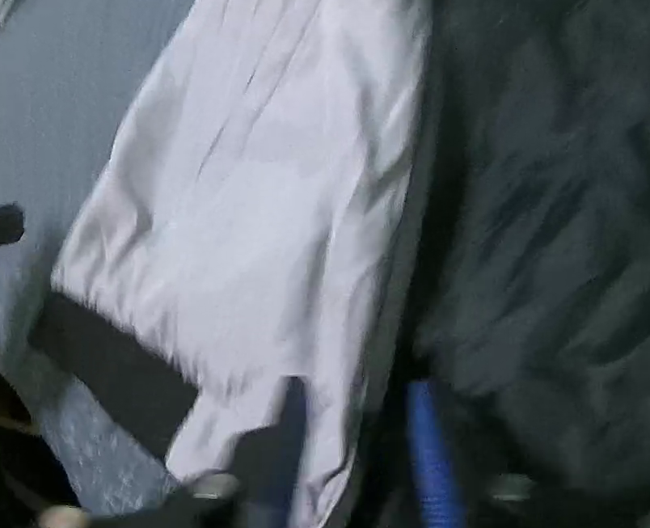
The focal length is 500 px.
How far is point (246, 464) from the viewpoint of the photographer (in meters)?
0.087

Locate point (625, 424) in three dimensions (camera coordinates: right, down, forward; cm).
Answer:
(9.2, 5.1, 12.6)

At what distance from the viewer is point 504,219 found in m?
0.172

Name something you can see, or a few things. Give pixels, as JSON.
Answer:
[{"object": "jacket", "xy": [268, 116]}]

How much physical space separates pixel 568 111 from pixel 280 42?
0.477ft

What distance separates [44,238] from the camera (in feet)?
1.150

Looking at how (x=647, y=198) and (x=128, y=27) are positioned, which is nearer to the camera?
(x=647, y=198)

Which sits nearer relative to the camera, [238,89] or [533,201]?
[533,201]

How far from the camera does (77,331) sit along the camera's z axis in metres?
0.289

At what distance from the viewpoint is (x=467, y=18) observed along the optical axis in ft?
0.687

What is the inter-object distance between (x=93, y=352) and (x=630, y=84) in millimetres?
314

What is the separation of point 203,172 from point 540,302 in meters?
0.171

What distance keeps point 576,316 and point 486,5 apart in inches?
6.16

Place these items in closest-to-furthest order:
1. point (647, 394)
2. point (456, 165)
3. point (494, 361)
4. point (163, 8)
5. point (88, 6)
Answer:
point (647, 394) < point (494, 361) < point (456, 165) < point (163, 8) < point (88, 6)

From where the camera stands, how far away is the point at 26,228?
0.373 meters

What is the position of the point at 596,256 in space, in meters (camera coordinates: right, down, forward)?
(0.093, -0.002, 0.151)

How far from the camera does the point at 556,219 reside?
0.162 m

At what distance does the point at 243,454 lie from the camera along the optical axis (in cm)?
9.1
